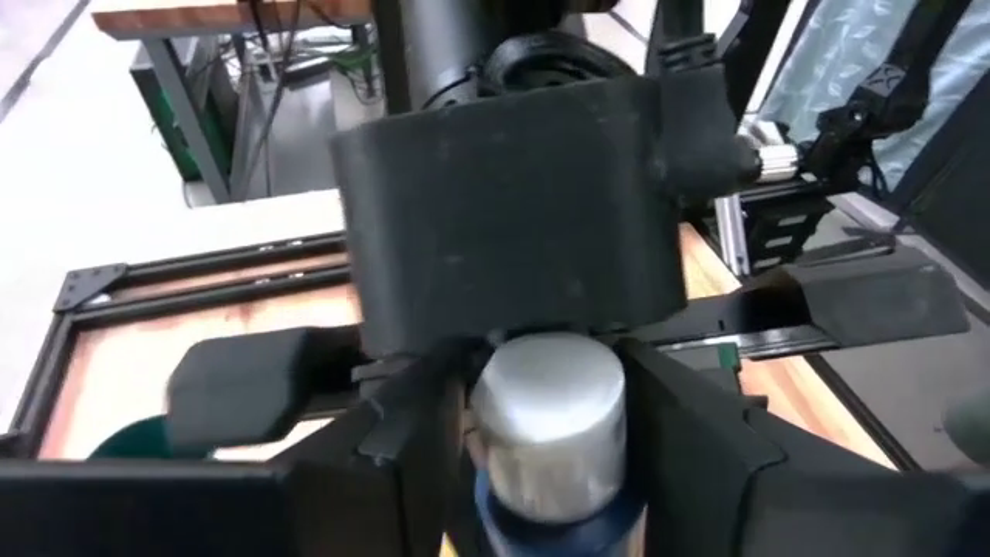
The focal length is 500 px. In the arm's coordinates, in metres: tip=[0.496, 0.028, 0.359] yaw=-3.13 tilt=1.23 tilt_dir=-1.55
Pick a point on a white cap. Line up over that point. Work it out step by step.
White cap: pixel (549, 421)
Spot straight below the gripper: (544, 370)
Offset right in the picture ≈ -0.001 m
Offset up in the picture ≈ -0.025 m
Picture right, in the arm's axes = (cos(yaw), sin(yaw)) = (cos(-3.13), sin(-3.13)) = (-1.000, -0.012)
Picture up, in the arm's axes = (-sin(yaw), cos(yaw)) = (0.012, -1.000)
Move = offset right × picture right + offset up × picture up = -0.001 × (-1.000, -0.012) + (-0.025) × (0.012, -1.000) = (0.001, 0.025) m
New position = tip + move = (0.496, 0.028) + (0.001, 0.025) = (0.497, 0.053) m
Distance to move = √(0.001² + 0.025²) = 0.025 m
Lined up already (within 0.02 m)? 0.025 ≥ 0.02, so no
